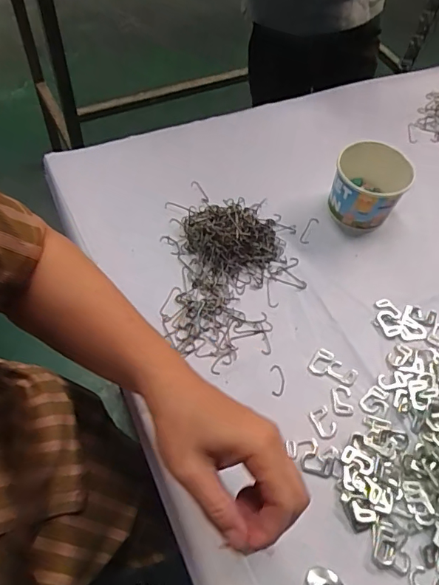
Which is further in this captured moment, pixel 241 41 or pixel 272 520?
pixel 241 41

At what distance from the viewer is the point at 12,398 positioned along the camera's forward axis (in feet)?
1.52

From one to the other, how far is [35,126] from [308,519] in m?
2.01

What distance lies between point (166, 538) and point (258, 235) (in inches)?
17.20

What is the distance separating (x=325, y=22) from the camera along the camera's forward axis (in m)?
1.01

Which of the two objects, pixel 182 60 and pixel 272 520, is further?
pixel 182 60

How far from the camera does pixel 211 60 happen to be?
205.6 cm

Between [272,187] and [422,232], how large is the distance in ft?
0.71

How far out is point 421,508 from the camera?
16.64 inches

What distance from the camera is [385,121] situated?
736 millimetres

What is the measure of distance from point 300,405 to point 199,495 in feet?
0.71

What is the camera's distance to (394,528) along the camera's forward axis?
42.1 centimetres

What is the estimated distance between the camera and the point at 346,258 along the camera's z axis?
0.59 metres

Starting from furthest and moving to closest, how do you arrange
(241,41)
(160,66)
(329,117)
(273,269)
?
(160,66)
(241,41)
(329,117)
(273,269)

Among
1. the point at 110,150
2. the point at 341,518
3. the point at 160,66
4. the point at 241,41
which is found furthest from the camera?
the point at 160,66

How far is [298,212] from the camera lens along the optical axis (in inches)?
25.70

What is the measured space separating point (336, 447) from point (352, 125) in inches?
19.78

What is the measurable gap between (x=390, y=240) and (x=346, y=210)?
80 mm

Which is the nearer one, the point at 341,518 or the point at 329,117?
the point at 341,518

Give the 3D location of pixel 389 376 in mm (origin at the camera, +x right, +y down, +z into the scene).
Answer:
(181, 89, 498)

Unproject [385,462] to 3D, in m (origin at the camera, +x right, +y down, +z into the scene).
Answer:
(0.158, 0.161, 0.445)

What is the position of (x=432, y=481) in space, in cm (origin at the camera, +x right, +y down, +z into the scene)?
(19.7, 17.4, 43.2)

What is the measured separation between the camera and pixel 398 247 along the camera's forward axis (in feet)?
2.02
